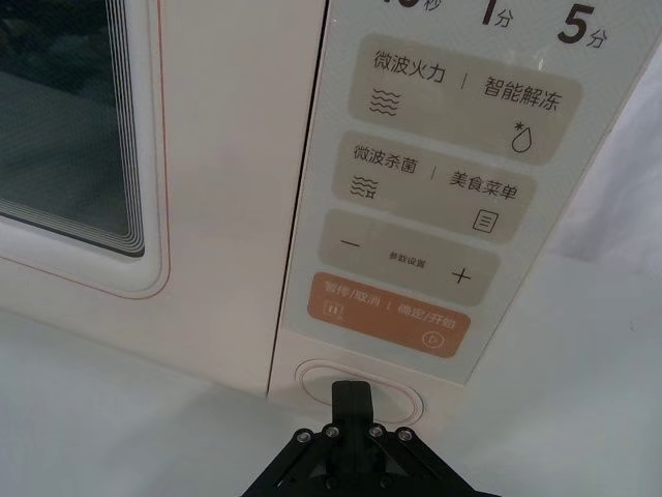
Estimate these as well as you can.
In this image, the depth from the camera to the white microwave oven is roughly 0.137 m.
